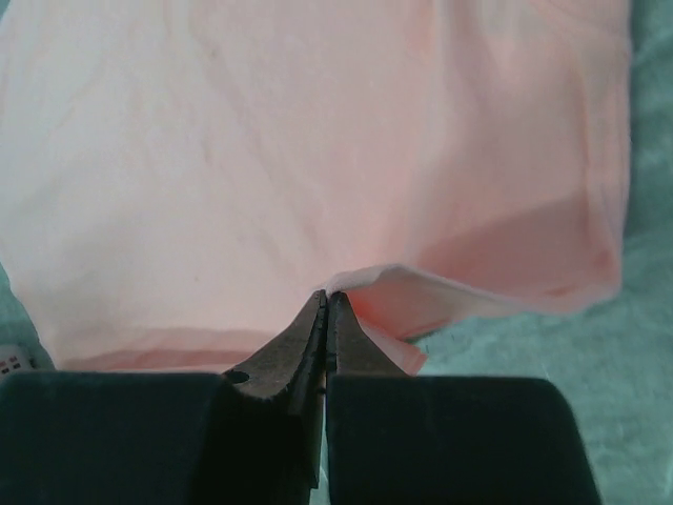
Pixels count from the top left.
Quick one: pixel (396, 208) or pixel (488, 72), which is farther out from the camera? pixel (396, 208)
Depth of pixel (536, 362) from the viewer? about 9.8 inches
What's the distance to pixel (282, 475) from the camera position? about 2.4 inches
